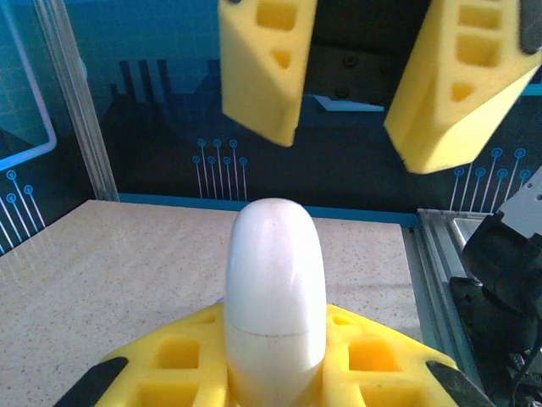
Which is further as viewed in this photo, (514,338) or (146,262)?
(146,262)

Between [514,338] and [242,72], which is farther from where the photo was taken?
[514,338]

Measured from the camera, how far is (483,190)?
2.020 feet

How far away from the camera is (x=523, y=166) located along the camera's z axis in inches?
22.89

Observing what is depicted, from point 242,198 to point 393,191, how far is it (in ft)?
1.066

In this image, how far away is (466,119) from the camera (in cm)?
7.5

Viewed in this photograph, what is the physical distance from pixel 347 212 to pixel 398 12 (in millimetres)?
584

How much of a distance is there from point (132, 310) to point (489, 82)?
0.488m

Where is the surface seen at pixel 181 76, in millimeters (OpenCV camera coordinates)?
(-180, -254, 661)

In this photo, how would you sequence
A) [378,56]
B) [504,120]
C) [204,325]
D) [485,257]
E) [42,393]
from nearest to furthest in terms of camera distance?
[204,325] < [378,56] < [485,257] < [42,393] < [504,120]

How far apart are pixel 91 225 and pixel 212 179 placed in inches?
10.59

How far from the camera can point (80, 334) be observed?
425mm

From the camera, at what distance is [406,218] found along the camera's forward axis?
2.181 feet

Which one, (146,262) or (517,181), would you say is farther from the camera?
(517,181)

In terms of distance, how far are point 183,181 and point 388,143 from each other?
1.502 feet

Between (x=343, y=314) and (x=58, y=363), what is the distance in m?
0.444

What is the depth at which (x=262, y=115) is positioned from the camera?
8.7 cm

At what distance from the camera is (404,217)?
667 mm

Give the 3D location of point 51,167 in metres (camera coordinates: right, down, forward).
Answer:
(-0.461, -0.075, 0.685)

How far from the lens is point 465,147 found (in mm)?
88

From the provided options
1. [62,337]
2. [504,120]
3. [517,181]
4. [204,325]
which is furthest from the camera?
[517,181]

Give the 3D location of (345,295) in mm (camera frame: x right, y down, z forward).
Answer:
(106, 131, 466)

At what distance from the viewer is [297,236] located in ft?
0.206
